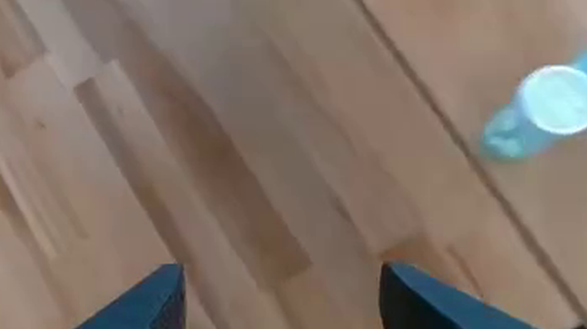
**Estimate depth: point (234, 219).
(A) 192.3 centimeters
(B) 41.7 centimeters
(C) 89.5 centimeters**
B

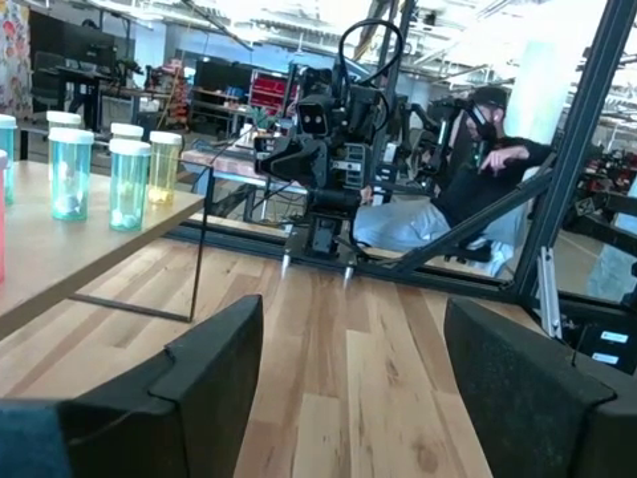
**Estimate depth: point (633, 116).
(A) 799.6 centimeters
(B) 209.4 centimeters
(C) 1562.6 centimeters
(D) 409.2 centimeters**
D

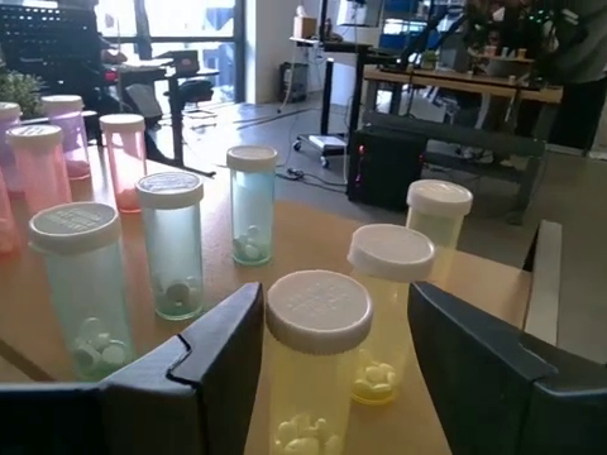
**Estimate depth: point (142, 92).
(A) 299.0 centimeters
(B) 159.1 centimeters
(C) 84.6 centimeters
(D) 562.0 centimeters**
A

